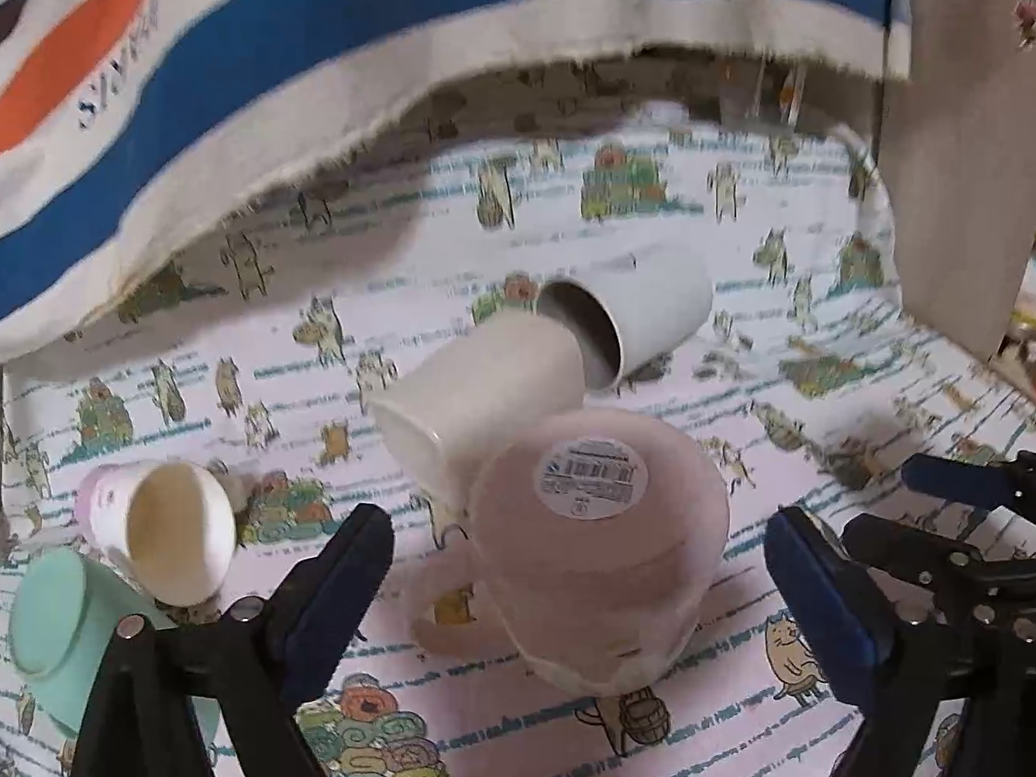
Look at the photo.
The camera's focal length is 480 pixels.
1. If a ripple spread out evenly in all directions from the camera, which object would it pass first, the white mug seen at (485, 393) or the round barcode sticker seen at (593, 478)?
the round barcode sticker
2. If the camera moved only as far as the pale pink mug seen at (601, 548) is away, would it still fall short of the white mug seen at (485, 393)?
yes
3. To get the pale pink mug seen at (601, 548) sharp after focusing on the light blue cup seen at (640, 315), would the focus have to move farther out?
no
